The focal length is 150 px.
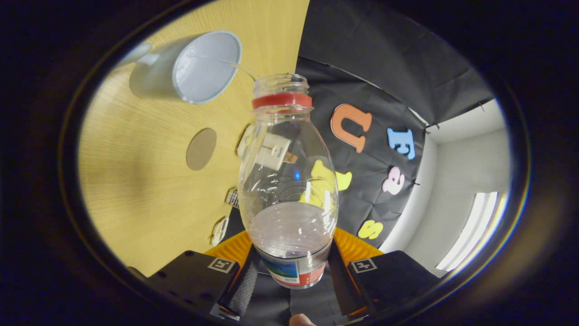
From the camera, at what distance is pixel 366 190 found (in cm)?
98.1

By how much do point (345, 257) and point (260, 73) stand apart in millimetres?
497

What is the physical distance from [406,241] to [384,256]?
94.53 inches

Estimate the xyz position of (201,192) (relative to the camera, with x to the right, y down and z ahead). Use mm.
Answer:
(-237, 70, 322)

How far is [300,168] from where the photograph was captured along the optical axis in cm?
7.6

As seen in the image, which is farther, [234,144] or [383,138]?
[383,138]

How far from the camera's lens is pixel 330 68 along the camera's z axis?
0.826m

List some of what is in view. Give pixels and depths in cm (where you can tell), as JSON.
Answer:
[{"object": "bottle", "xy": [288, 190], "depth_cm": 7.6}, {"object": "round coaster", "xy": [201, 148], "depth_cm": 27.1}, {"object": "desk", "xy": [135, 172]}, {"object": "cup", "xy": [199, 68]}]

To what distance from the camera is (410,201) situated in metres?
1.200

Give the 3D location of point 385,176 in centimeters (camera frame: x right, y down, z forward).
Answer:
(71.8, 7.4, 101.3)

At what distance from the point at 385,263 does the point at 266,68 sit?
54.4cm

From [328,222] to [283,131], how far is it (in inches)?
2.60

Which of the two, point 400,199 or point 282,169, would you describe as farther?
point 400,199

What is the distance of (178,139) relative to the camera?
0.625ft

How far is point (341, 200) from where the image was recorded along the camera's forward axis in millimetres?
939

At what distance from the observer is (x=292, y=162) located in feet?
0.247

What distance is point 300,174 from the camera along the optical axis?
0.249 feet
